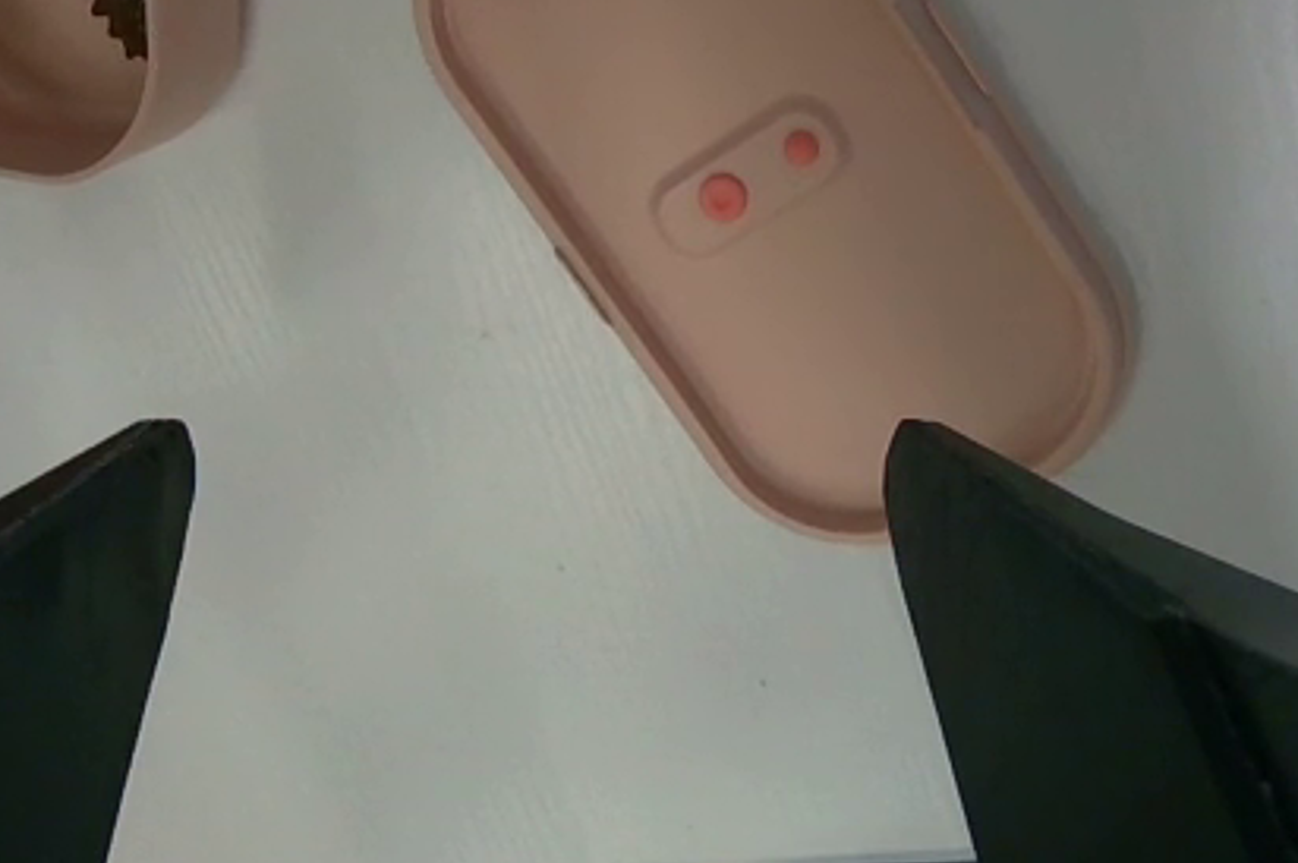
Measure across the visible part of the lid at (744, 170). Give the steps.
Real size ≈ 9.9 cm
Edges: (581, 280), (944, 37)
Apparent size = √((944 - 581)² + (280 - 37)²) = 437 px
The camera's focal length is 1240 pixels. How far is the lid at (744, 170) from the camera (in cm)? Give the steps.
Depth = focal length · real size / apparent size = 1240 · 9.9 / 437 = 28.1 cm
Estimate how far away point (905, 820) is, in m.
0.33
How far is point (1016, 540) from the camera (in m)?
0.11
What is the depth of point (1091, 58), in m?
0.25
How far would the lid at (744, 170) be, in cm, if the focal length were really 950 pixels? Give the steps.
Depth = focal length · real size / apparent size = 950 · 9.9 / 437 = 21.5 cm
